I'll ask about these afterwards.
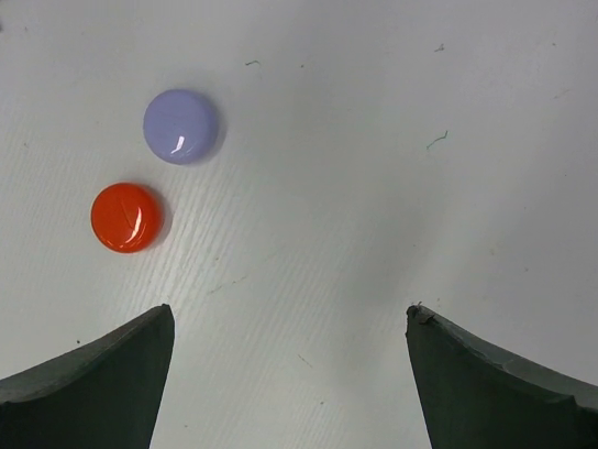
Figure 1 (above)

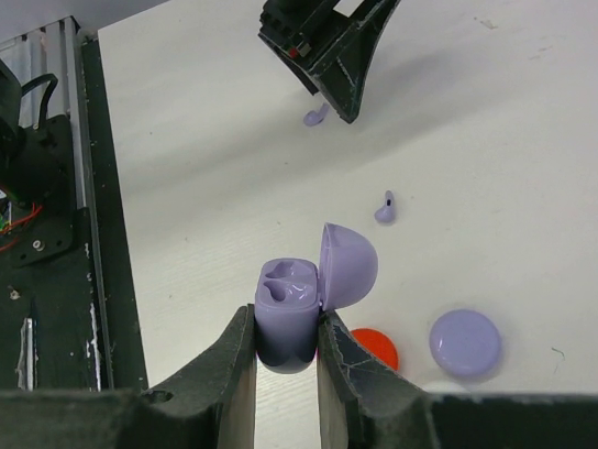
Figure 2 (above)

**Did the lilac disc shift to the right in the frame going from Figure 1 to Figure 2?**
Yes.

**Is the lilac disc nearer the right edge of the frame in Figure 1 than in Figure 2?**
No.

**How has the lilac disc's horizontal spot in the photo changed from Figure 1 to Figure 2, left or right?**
Right.

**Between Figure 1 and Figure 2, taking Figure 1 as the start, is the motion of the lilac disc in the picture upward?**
No.

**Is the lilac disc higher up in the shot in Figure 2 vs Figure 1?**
No.

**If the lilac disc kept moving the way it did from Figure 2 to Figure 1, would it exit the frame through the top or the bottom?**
The top.

